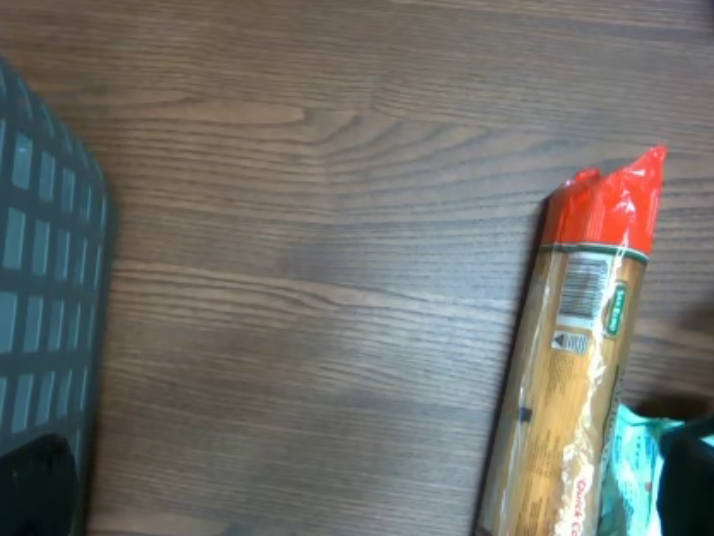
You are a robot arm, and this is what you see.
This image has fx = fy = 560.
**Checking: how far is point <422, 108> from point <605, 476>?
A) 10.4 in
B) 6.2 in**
A) 10.4 in

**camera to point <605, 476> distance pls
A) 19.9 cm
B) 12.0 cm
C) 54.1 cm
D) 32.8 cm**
D) 32.8 cm

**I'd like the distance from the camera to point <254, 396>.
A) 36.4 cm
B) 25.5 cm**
A) 36.4 cm

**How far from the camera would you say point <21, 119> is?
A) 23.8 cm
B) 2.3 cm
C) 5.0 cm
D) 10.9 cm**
A) 23.8 cm

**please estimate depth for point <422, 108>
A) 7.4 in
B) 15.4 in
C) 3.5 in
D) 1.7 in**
B) 15.4 in

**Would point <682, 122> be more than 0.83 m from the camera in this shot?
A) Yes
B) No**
B) No

